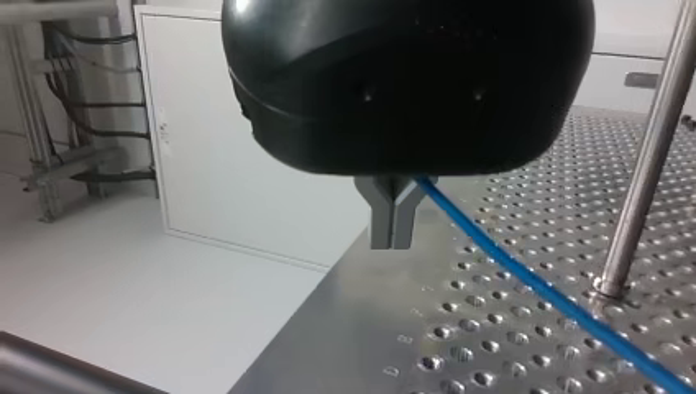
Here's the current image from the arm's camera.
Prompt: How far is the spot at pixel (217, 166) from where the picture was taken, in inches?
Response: 58.5

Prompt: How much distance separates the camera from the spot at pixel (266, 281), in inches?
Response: 56.7

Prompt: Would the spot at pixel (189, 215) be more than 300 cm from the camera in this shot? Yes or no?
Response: no

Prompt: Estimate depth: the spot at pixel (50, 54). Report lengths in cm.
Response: 162.8

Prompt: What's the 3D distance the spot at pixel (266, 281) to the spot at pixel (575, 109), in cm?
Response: 102.1

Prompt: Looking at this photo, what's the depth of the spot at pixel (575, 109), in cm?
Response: 63.2

